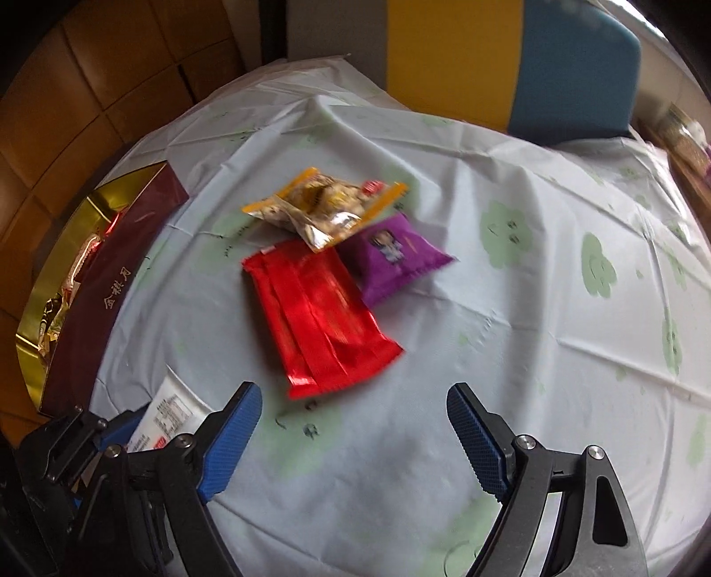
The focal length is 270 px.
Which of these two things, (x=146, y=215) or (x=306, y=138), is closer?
(x=146, y=215)

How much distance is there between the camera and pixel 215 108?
378 millimetres

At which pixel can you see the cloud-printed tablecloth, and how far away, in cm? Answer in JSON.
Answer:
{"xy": [511, 337], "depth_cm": 14.8}

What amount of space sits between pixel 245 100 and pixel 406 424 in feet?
1.83

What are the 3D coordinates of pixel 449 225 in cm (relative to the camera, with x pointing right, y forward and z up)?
(7.1, 18.6, 6.2)

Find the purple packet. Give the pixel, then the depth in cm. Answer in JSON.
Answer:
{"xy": [391, 258], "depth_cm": 14.6}

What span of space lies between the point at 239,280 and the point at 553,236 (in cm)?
24.9

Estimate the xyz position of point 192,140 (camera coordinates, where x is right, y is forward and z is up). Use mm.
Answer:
(-267, 330, 282)

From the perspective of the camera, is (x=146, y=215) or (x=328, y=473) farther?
(x=146, y=215)

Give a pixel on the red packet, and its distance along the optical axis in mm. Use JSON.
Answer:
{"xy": [318, 320], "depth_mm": 150}

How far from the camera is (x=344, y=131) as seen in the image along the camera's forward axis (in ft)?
0.79

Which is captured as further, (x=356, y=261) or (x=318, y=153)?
(x=318, y=153)

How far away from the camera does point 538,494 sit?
0.149ft

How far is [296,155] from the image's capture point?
0.24m

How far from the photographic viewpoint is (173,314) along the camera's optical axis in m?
0.18

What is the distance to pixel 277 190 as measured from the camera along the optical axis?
22.2cm

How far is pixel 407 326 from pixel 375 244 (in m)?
0.05

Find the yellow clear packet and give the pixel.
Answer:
(325, 209)

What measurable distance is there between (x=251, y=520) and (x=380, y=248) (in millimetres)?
174

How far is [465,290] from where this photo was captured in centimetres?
16.5

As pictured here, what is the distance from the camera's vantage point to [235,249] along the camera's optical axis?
0.20m
